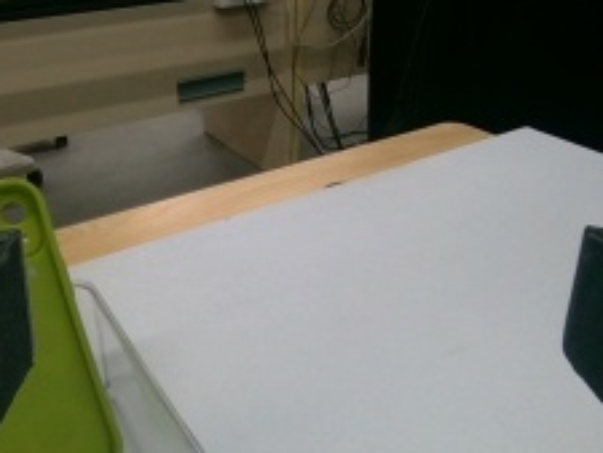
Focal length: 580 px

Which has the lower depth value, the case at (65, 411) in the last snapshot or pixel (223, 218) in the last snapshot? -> The case at (65, 411) in the last snapshot
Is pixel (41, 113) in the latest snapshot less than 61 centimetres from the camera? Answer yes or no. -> No
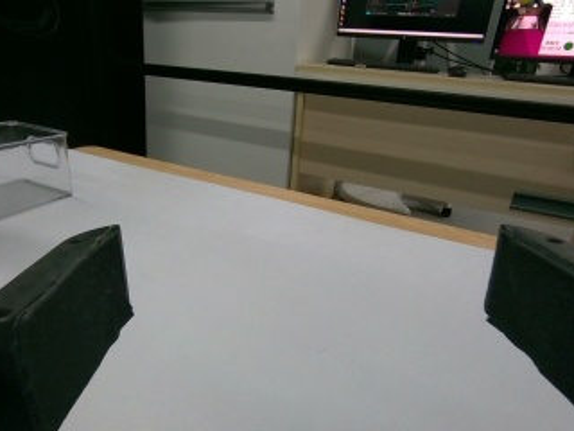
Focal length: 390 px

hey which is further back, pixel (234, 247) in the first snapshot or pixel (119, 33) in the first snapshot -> Pixel (119, 33) in the first snapshot
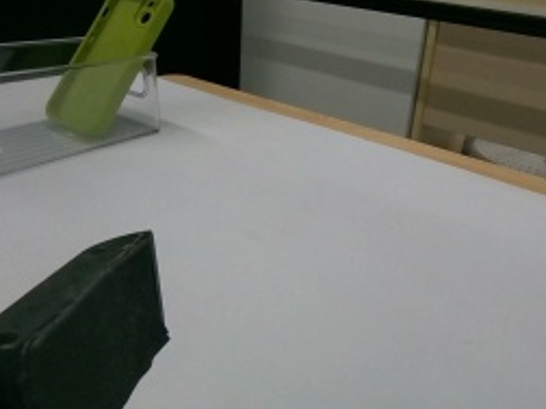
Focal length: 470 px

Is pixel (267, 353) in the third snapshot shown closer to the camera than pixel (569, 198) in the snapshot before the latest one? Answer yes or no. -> Yes
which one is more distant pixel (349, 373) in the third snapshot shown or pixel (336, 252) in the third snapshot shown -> Pixel (336, 252) in the third snapshot shown
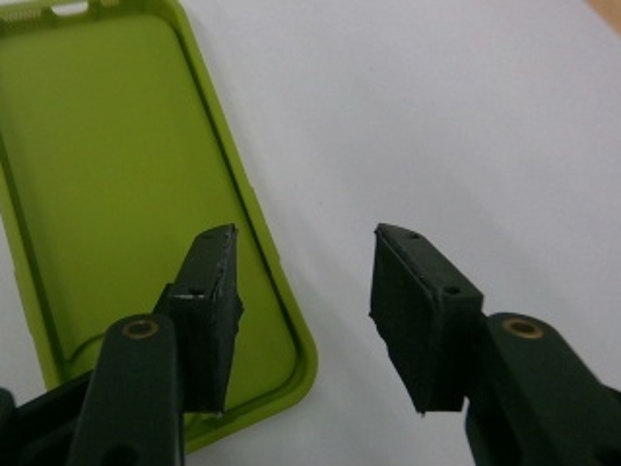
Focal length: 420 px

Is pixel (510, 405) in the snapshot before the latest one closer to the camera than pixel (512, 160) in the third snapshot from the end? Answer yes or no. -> Yes
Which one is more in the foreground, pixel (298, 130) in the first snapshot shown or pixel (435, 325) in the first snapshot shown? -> Pixel (435, 325) in the first snapshot shown
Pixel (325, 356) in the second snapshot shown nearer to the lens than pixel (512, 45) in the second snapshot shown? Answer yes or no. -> Yes
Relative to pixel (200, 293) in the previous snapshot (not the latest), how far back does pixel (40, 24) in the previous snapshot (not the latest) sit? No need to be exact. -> 93 centimetres
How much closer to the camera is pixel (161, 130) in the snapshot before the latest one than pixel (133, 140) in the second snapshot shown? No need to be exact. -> 110 centimetres
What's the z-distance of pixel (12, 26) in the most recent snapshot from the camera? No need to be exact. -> 13 centimetres
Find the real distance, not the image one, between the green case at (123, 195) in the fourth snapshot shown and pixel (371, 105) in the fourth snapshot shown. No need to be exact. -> 11 centimetres
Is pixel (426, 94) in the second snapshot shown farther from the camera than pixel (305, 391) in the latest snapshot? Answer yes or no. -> Yes
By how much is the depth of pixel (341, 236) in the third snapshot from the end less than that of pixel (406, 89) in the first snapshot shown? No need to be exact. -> 120 centimetres
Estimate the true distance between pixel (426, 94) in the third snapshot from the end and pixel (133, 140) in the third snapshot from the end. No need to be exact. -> 114 centimetres
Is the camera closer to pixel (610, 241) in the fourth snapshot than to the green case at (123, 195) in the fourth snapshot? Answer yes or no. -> No
